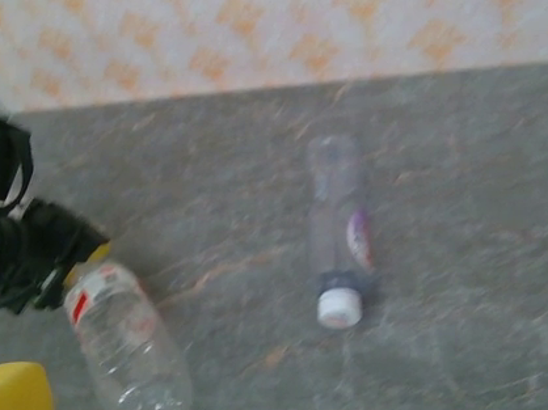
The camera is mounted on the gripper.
<question>Which direction, left or right as seen in the image, should the red-label bottle seen at (127, 350) be nudged to get it closer to the purple-label bottle seen at (340, 225)?</question>
<answer>right</answer>
<question>If you removed whichever of the purple-label bottle seen at (340, 225) or the red-label bottle seen at (127, 350) is further right in the image, which would remain?</question>
<answer>the red-label bottle</answer>
<question>In a coordinate system for this image where y increases upward, would the red-label bottle seen at (127, 350) get a lower y value than the purple-label bottle seen at (340, 225)?</question>
<answer>yes</answer>
